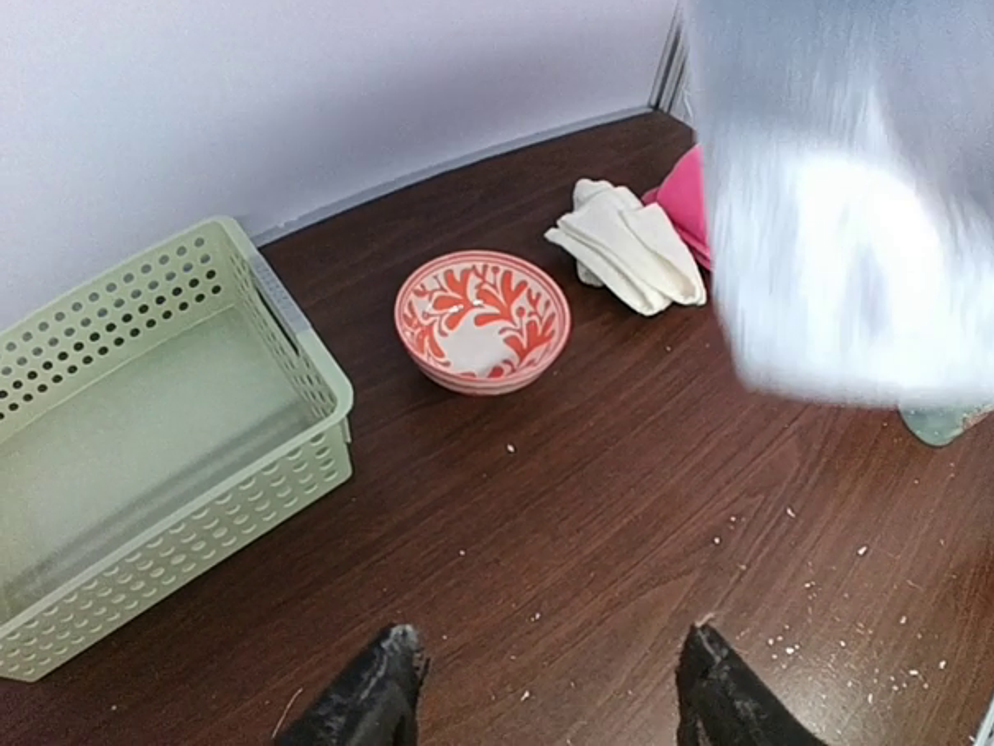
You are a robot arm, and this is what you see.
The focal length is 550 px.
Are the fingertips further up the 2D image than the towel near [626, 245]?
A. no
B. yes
A
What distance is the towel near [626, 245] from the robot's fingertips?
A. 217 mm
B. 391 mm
B
